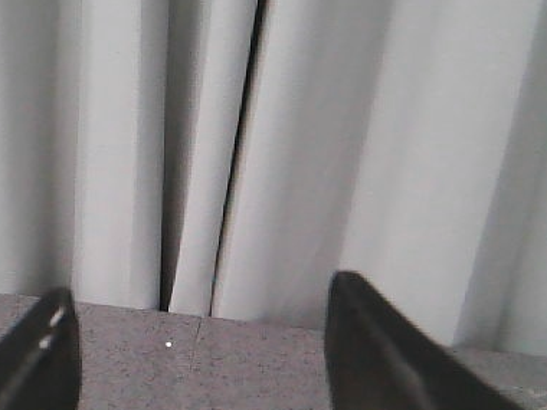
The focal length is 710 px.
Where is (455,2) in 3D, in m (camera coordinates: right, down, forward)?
(0.151, -0.169, 0.599)

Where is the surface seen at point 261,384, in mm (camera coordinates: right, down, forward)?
(-12, 154, 634)

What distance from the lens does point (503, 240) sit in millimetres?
692

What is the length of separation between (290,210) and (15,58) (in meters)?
0.291

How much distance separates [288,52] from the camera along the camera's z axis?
1.946 ft

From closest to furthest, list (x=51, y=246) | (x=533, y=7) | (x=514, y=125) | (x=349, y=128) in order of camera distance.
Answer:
(x=533, y=7) → (x=514, y=125) → (x=349, y=128) → (x=51, y=246)

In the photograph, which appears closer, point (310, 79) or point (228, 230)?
point (310, 79)

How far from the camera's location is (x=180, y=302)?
716mm

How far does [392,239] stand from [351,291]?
60.8 cm

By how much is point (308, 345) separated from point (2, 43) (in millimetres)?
397

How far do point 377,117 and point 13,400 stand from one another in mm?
609

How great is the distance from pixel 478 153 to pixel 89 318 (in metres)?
0.391

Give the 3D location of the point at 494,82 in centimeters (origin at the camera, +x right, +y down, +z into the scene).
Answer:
(18.3, -10.3, 61.2)

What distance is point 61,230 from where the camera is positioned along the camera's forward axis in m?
0.717

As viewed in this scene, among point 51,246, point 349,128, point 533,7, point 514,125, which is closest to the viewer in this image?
point 533,7

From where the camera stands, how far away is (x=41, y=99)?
0.649 metres

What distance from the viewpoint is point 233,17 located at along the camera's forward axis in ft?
1.908

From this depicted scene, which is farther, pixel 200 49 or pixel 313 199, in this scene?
pixel 313 199

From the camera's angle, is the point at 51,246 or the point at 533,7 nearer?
the point at 533,7

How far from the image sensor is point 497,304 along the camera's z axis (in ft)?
2.416

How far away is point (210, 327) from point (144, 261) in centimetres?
9.0

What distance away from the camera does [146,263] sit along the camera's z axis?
0.696 metres

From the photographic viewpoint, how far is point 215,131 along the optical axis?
0.628 m
